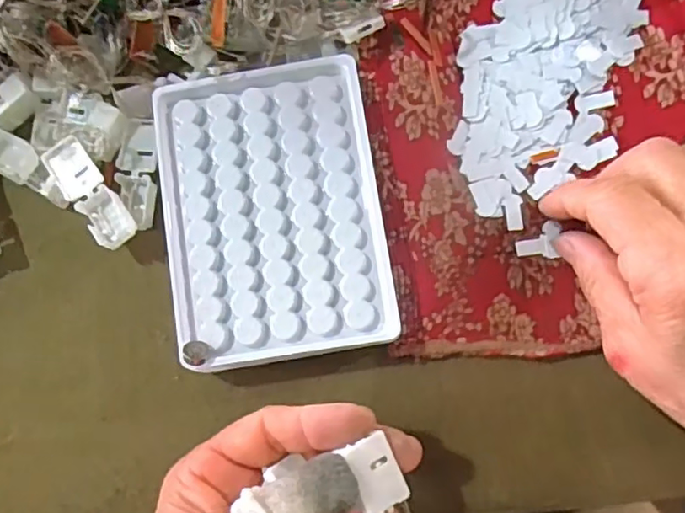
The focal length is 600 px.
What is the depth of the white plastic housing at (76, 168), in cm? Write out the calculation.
Endpoints: (55, 144), (89, 195)
True span ≈ 2.9 cm
Span in the image = √((89 − 55)² + (195 − 144)²) = 61 px
Depth = focal length × true span / span in the image = 600 × 2.9 / 61 = 28.5 cm
